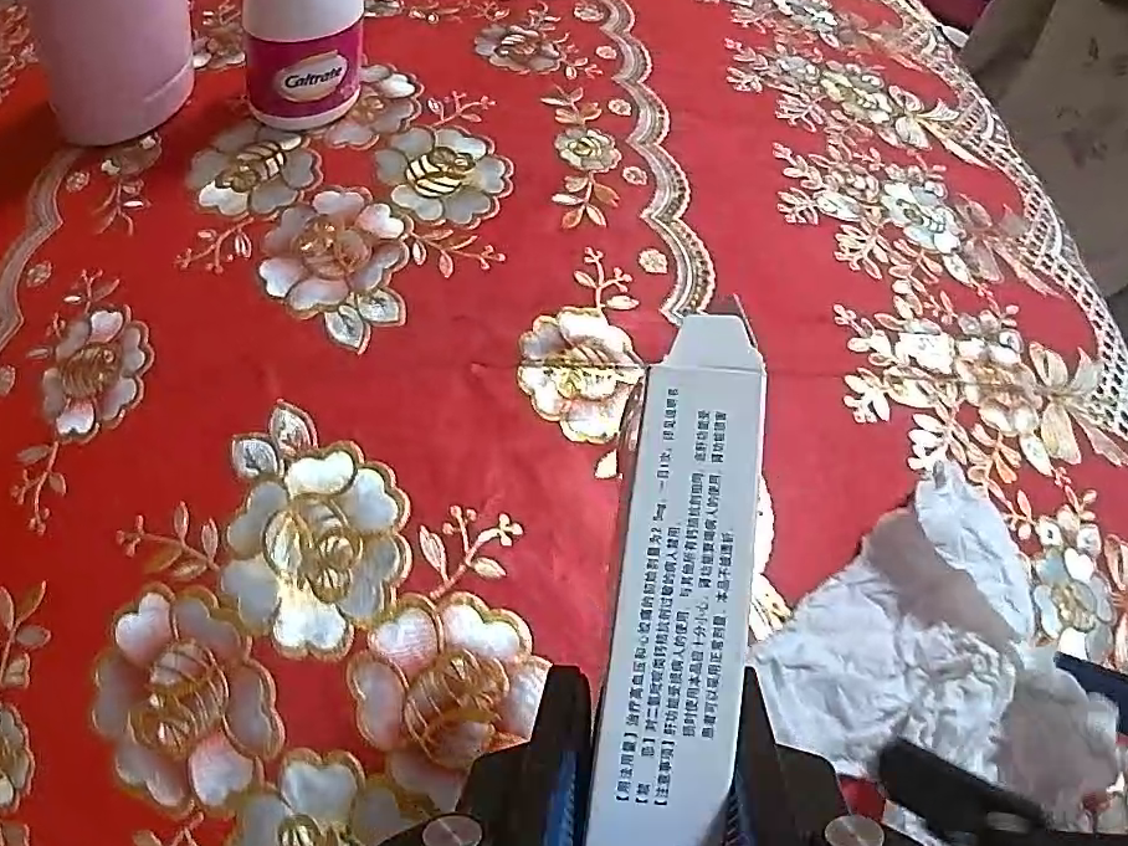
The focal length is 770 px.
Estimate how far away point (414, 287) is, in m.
0.245
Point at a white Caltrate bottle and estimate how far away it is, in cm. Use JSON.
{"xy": [306, 4], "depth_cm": 21.3}
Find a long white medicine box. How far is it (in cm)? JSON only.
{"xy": [678, 644], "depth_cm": 9.6}
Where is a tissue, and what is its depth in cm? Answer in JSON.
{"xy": [921, 619], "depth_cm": 23.5}
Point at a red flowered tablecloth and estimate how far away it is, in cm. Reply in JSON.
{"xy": [163, 395], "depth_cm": 20.2}
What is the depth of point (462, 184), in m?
0.272
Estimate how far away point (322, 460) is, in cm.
21.0
